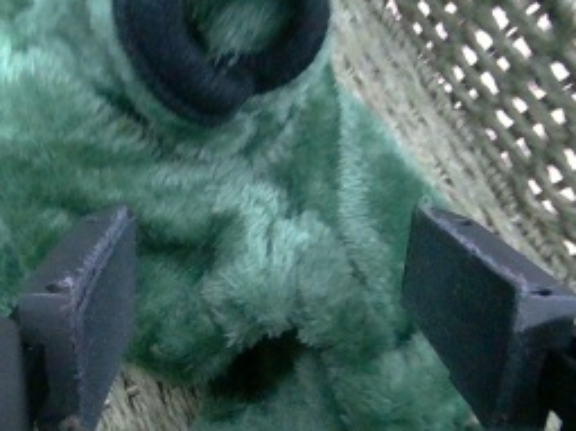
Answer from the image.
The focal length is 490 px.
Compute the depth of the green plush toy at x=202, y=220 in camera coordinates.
Approx. 116 mm
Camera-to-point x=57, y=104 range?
Approx. 100 mm
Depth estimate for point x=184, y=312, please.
Approx. 119 mm
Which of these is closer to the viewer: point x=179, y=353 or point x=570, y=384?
Point x=570, y=384
